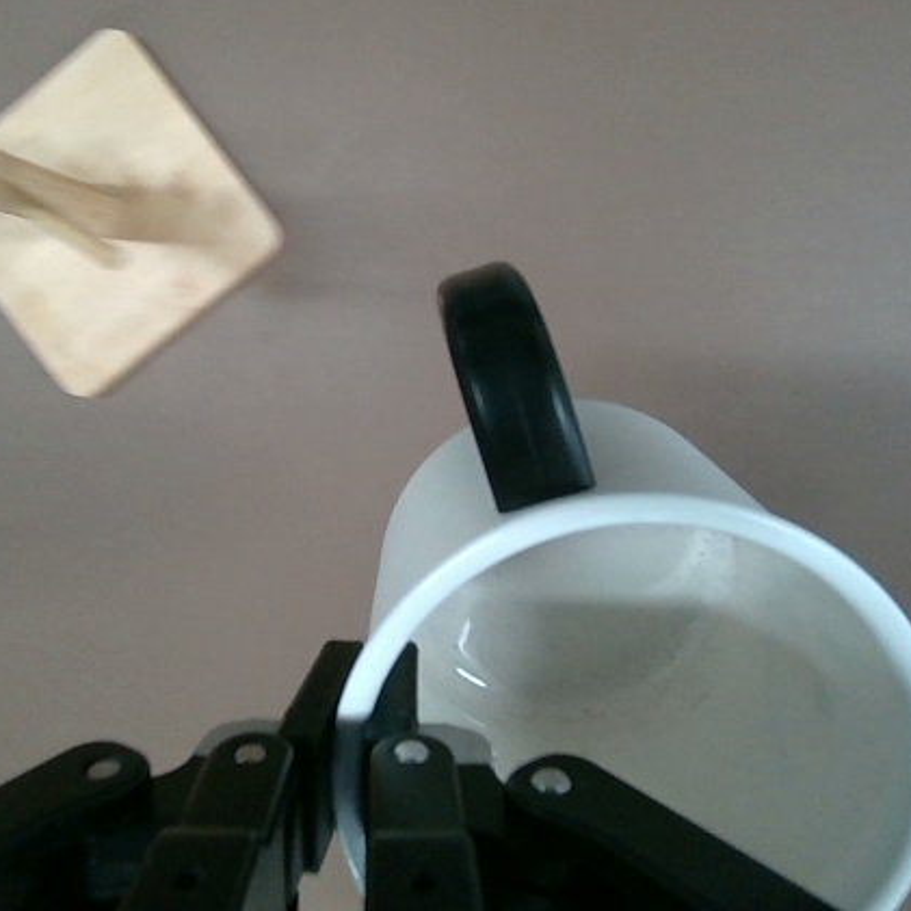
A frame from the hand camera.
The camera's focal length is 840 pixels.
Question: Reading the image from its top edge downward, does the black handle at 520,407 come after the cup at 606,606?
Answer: no

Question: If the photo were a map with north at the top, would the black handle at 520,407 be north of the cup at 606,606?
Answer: yes

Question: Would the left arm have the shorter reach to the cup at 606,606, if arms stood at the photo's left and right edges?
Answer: no

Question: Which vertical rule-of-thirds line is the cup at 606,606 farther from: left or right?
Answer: left

